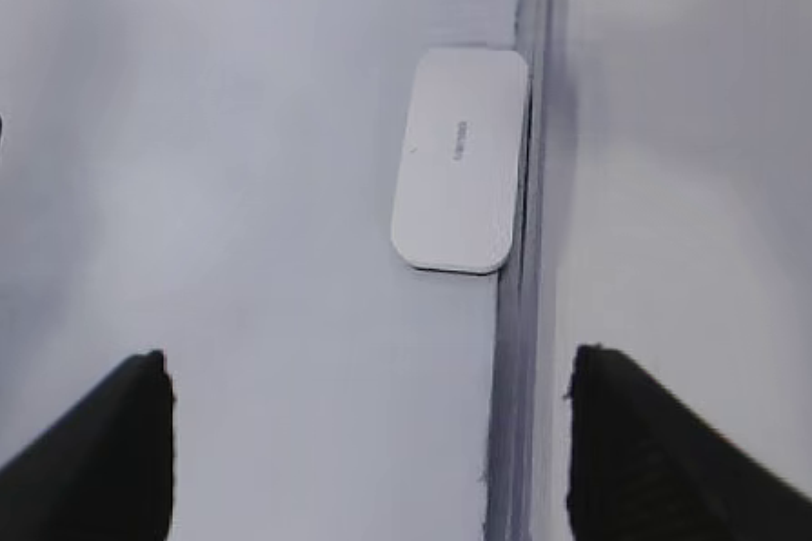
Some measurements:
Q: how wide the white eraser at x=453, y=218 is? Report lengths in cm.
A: 6.1 cm, roughly.
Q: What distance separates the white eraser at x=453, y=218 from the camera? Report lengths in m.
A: I'd estimate 0.451 m.
